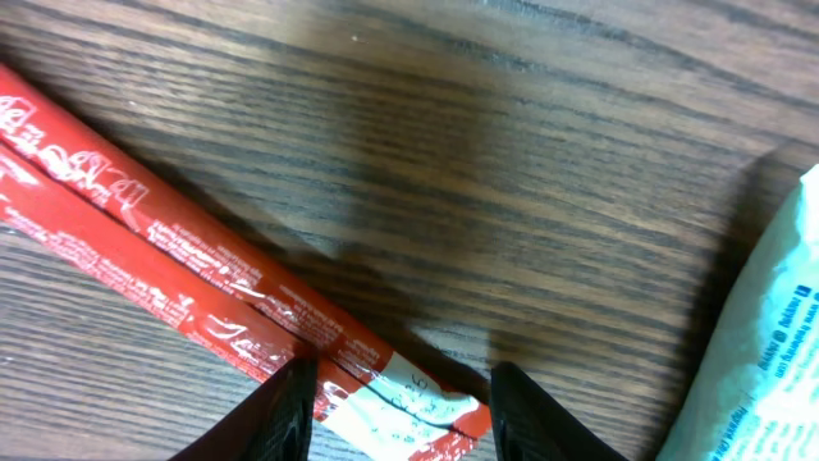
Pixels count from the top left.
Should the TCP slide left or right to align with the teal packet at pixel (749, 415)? right
